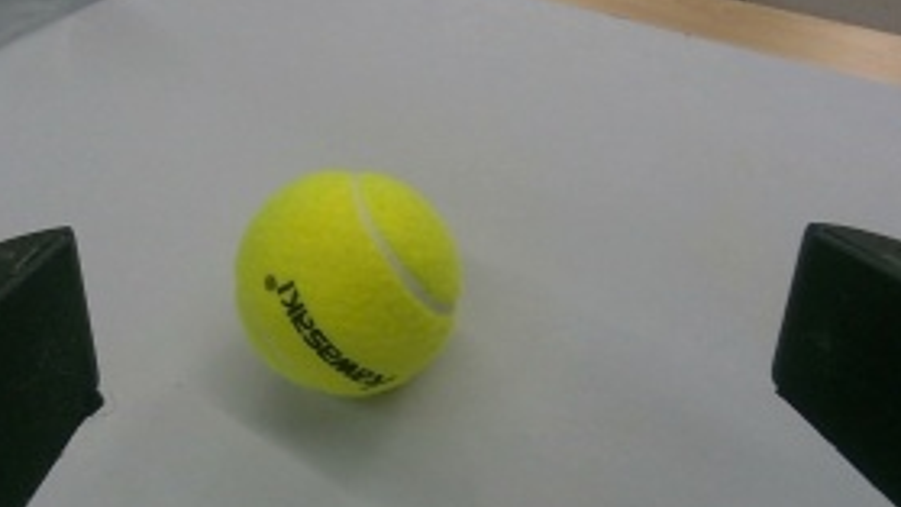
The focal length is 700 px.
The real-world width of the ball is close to 61 millimeters.
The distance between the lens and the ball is 180 millimeters.
